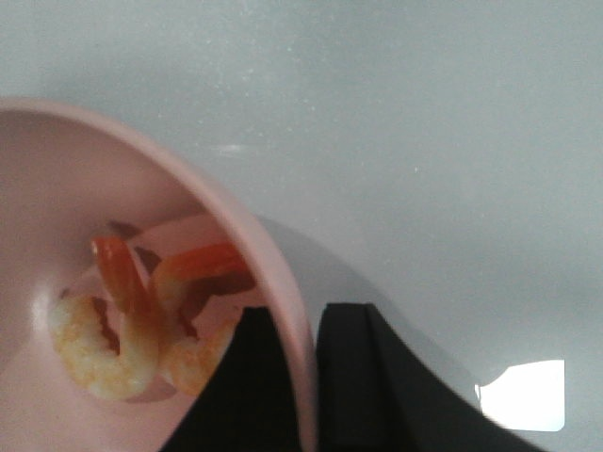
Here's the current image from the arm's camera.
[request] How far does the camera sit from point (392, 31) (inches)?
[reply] 5.6
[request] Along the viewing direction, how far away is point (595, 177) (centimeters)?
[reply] 13.1
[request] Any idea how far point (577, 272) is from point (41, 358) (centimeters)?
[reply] 16.8
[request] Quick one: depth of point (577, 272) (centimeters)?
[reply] 13.3
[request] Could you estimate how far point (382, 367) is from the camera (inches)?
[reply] 3.3
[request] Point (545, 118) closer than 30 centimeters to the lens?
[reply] Yes
